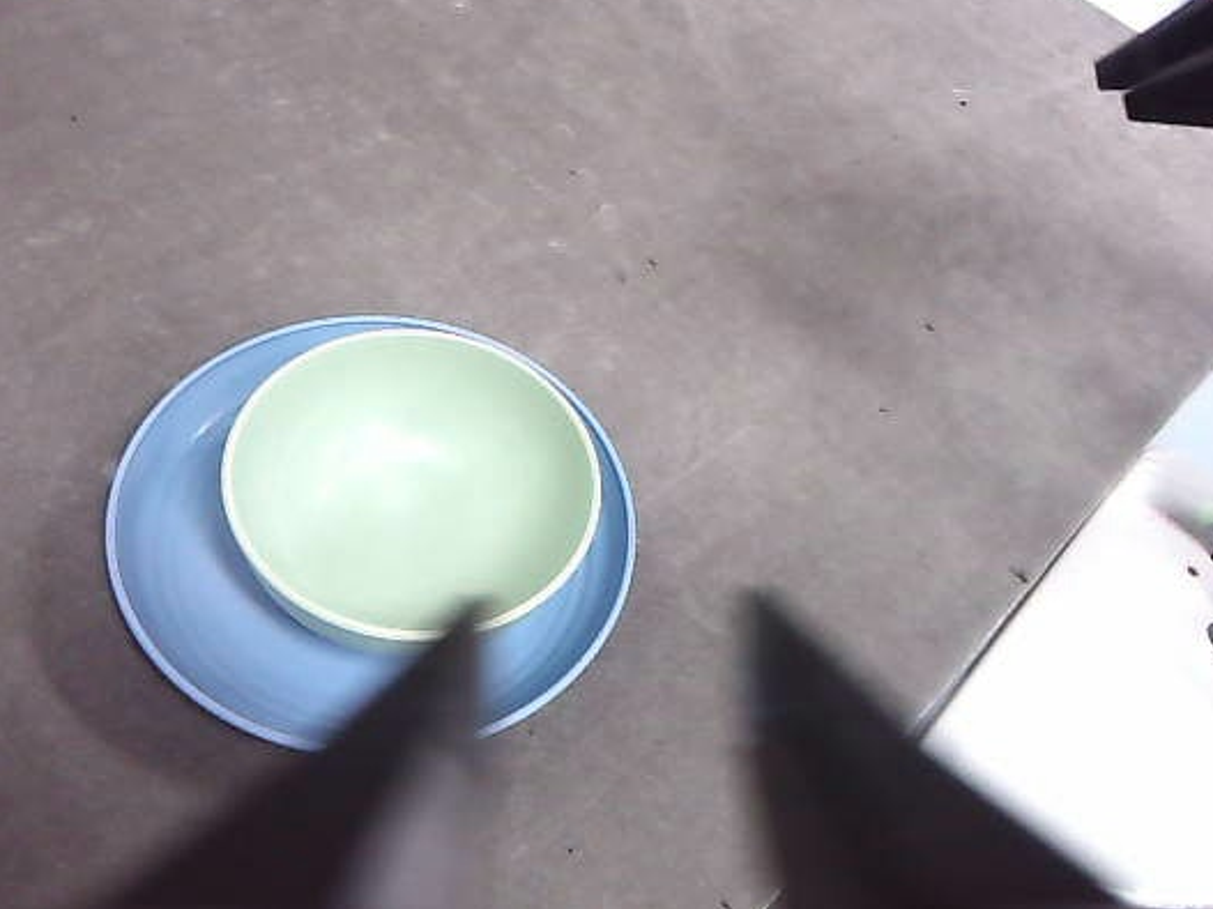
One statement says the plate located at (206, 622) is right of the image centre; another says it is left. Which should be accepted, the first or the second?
the second
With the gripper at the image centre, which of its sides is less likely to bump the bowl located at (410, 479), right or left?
right
